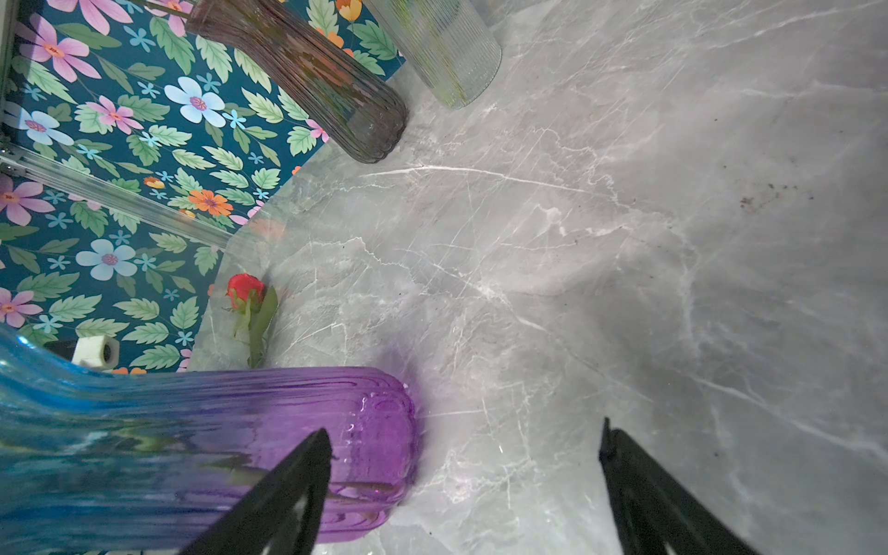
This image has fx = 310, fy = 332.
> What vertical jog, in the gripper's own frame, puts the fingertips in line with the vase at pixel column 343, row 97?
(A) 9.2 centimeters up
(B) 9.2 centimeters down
(A)
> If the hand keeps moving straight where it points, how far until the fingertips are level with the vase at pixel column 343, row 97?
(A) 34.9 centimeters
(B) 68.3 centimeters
(A)
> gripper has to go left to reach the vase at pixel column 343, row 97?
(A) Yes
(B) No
(A)
